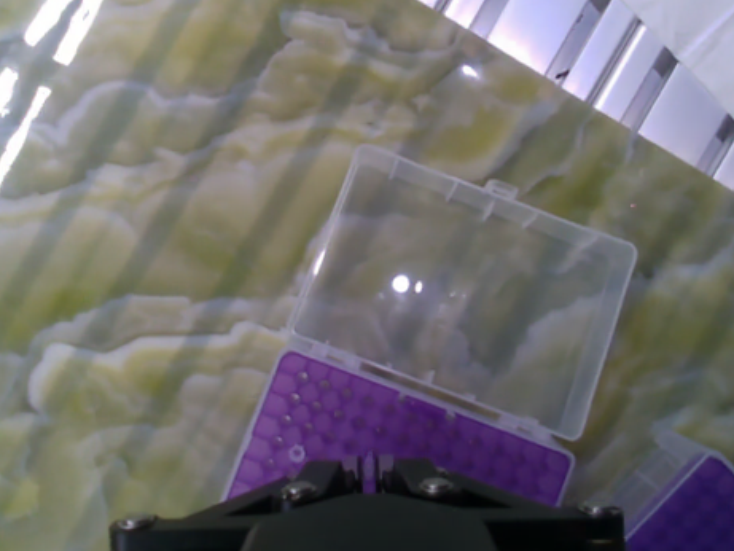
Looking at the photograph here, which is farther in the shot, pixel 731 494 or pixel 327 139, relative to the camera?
pixel 327 139

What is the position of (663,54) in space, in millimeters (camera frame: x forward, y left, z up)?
(321, -133, 99)

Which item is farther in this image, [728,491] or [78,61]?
[78,61]

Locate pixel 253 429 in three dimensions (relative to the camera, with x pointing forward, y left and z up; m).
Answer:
(0.277, 0.043, -0.059)

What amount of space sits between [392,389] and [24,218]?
17.9 centimetres

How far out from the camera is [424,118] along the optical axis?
32.1 centimetres

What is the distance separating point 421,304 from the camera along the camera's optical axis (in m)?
0.321

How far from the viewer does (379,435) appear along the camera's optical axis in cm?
28.0

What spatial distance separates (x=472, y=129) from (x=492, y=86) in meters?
0.021

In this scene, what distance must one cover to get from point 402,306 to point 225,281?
80mm

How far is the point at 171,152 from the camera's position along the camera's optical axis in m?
0.320

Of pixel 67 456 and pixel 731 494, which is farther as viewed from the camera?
pixel 67 456

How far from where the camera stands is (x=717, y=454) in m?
0.280

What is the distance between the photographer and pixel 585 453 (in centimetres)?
32.2

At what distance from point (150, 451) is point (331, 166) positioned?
0.150 meters

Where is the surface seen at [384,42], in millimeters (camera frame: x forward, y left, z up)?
(320, -8, 104)

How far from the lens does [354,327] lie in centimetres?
32.1

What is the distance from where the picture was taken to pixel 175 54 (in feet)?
1.050

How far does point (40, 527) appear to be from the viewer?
32.2 cm

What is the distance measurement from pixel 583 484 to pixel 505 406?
49mm

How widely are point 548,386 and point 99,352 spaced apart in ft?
0.657
